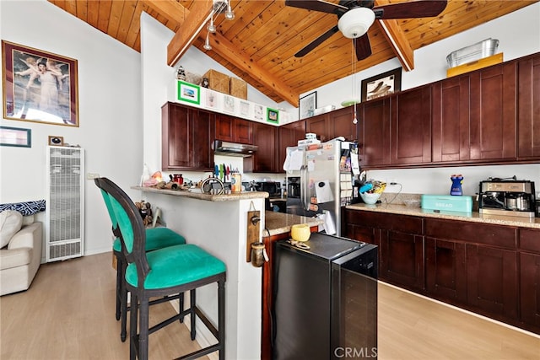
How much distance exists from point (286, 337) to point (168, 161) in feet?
8.55

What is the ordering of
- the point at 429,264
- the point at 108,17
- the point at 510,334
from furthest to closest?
1. the point at 108,17
2. the point at 429,264
3. the point at 510,334

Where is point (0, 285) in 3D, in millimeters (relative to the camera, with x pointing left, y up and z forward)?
(2672, -1046, 2105)

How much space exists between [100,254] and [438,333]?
14.5 ft

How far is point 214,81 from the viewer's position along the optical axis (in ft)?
11.3

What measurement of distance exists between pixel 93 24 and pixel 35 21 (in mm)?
690

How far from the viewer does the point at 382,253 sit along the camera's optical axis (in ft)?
8.07

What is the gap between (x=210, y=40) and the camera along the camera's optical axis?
10.8 ft

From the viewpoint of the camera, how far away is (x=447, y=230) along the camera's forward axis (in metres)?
2.00

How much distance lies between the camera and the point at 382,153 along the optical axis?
9.16 ft

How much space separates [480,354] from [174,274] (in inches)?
82.8

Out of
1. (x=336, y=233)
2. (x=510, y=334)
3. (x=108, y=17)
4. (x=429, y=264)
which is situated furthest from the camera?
(x=108, y=17)

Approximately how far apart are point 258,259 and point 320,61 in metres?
3.38

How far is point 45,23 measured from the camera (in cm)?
313

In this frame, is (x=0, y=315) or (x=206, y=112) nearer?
(x=0, y=315)

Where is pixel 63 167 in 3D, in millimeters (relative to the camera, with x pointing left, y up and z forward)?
(3035, 186, 3125)

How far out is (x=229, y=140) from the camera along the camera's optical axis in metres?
3.57

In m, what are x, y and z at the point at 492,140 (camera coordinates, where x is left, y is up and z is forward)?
(-2.11, 0.38, 2.02)

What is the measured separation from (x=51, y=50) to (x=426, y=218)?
18.0 ft

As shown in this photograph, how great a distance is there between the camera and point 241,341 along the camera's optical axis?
3.92 feet

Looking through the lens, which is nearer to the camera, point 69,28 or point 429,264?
point 429,264

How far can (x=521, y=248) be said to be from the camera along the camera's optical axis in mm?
1658

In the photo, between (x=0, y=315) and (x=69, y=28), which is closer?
(x=0, y=315)
